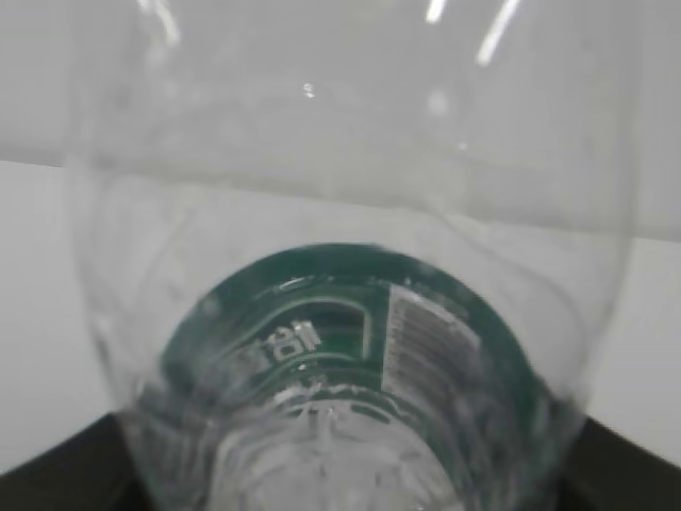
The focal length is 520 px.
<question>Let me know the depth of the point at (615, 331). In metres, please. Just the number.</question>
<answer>0.313</answer>
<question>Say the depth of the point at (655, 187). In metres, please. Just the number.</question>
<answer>0.410</answer>
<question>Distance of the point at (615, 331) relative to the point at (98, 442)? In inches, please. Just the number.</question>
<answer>12.2</answer>
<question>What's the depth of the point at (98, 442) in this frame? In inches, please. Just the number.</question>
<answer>2.9</answer>
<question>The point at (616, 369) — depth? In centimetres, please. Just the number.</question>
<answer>28.6</answer>
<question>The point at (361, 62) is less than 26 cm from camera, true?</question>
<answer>nope</answer>
